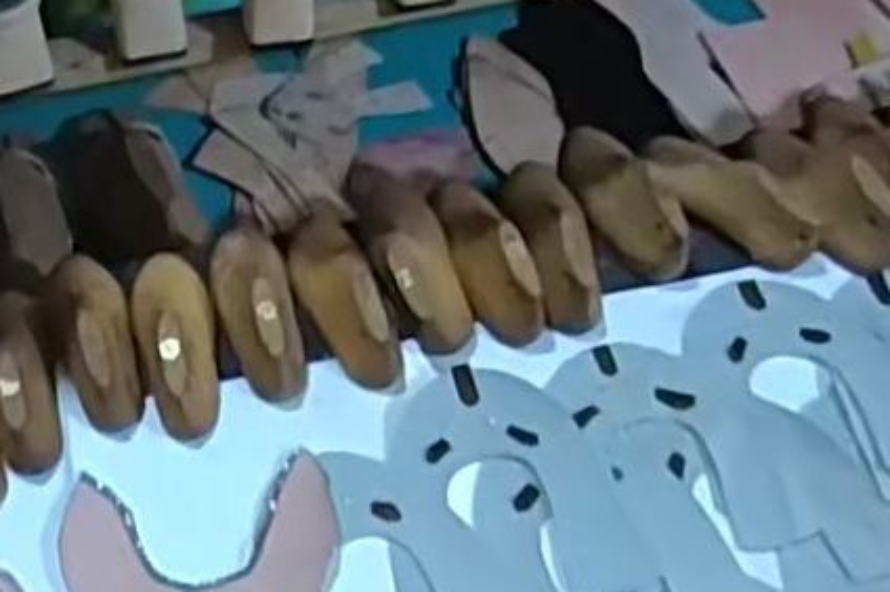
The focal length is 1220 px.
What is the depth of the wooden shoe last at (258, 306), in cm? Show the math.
Edges: (236, 228), (278, 404)
Real size ≈ 11.9 cm
Size in the image = √((278 − 236)² + (404 − 228)²) = 181 px
Distance = focal length × real size ÷ size in the image = 1220 × 11.9 ÷ 181 = 80.2 cm
